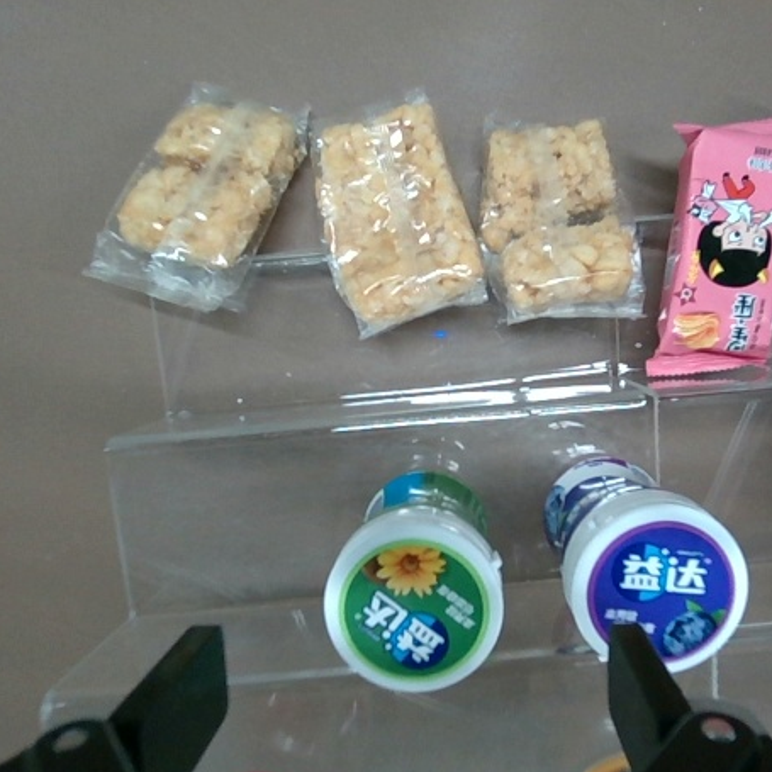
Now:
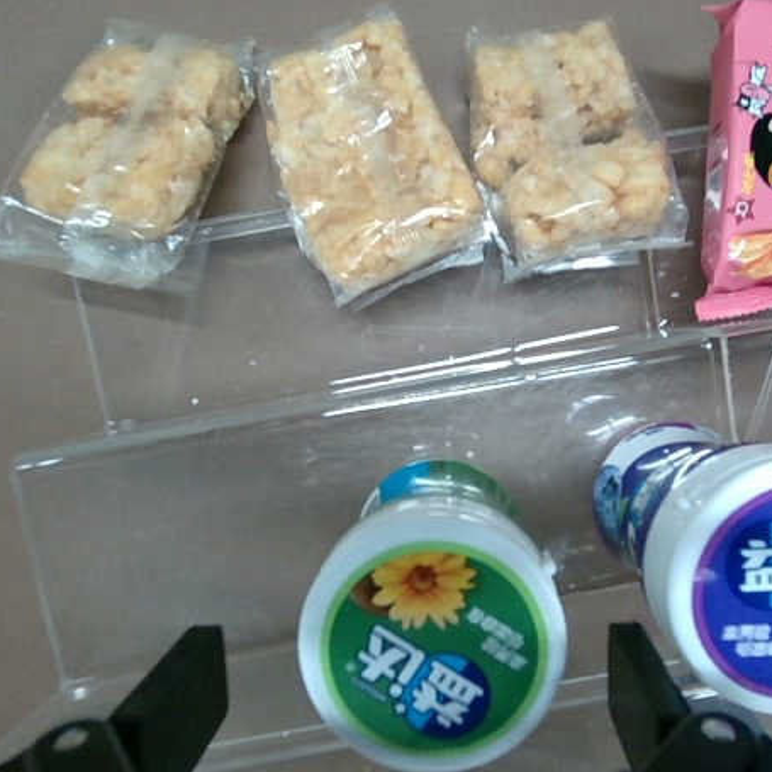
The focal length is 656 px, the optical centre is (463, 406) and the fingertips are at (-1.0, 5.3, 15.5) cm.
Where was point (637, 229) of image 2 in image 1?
[605, 298]
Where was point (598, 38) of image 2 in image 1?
[591, 135]
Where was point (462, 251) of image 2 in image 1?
[465, 300]
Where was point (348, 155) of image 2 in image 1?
[379, 214]
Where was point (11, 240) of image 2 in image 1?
[107, 263]
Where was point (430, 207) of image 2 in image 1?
[441, 269]
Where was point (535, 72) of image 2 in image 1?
[536, 161]
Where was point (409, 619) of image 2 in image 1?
[399, 588]
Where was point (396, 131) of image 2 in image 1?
[420, 201]
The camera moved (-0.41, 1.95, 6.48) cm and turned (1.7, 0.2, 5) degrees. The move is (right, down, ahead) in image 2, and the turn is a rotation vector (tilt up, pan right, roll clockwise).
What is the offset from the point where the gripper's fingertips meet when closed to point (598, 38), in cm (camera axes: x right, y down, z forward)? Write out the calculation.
Match in image 1: (591, 135)
Lens distortion: small
Without the rotation = (591, 135) rotated by (-1.7, -0.2, -5) degrees = (564, 148)
Parallax in y = 148 - 38 = 110 px
Pixels from centre = 148 - 406 = -258 px
Depth = (focal length × move down - pixels from centre × move ahead) / parallax = (656 × 1.95 - (-258) × 6.48) / 110 = (1279.2 - (-1671.84)) / 110 = 2951.04 / 110 = 26.8 cm
Right of the camera ≈ 5.5 cm
Down from the camera ≈ -15.2 cm
Offset = (right, down, depth) - fingertips = (5.5, -15.2, 26.8) - (-1.0, 5.3, 15.5) = (6.5, -20.5, 11.3) cm
Between the fingers? no
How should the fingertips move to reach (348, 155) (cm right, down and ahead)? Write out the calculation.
Match in image 1: (379, 214)
Lens distortion: small
Without the rotation = (379, 214) rotated by (-1.7, -0.2, -5) degrees = (362, 243)
Parallax in y = 243 - 155 = 88 px
Pixels from centre = 243 - 406 = -163 px
Depth = (focal length × move down - pixels from centre × move ahead) / parallax = (656 × 1.95 - (-163) × 6.48) / 88 = (1279.2 - (-1056.24)) / 88 = 2335.44 / 88 = 26.5 cm
Right of the camera = (x - centre x) × depth / focal length = (348 - 463) × 26.5 / 656 = -4.6 cm
Down from the camera = (y - centre y) × depth / focal length = (155 - 406) × 26.5 / 656 = -10.1 cm
Offset = (right, down, depth) - fingertips = (-4.6, -10.1, 26.5) - (-1.0, 5.3, 15.5) = (-3.6, -15.4, 11.0) cm
Between the fingers? no
